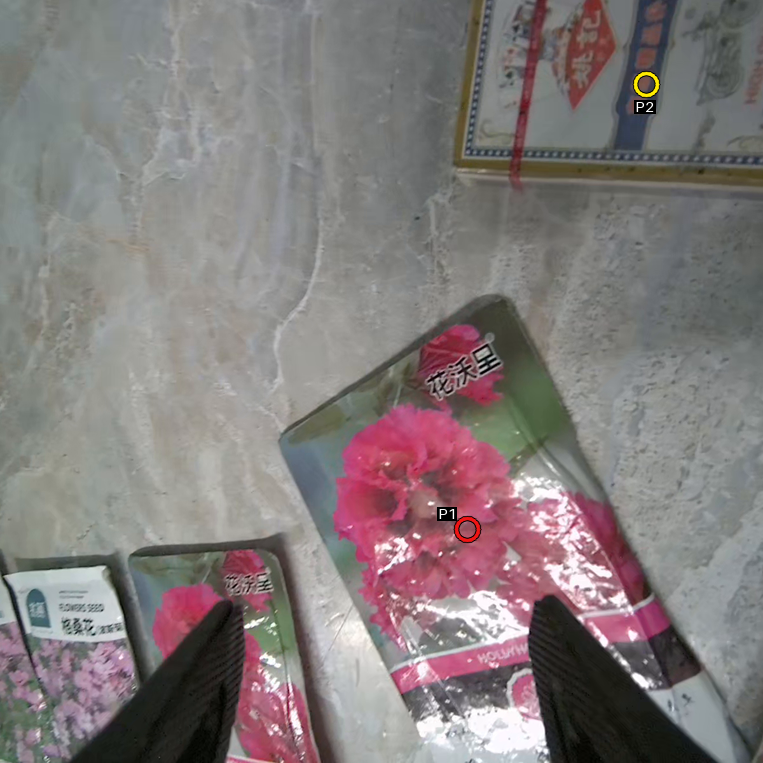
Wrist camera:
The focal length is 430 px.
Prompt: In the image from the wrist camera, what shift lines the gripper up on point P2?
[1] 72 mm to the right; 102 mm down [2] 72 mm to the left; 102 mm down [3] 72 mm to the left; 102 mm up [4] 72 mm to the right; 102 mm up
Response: [4] 72 mm to the right; 102 mm up

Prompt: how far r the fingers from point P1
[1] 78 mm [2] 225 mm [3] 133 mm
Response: [1] 78 mm

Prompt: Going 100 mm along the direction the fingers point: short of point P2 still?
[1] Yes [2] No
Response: [2] No

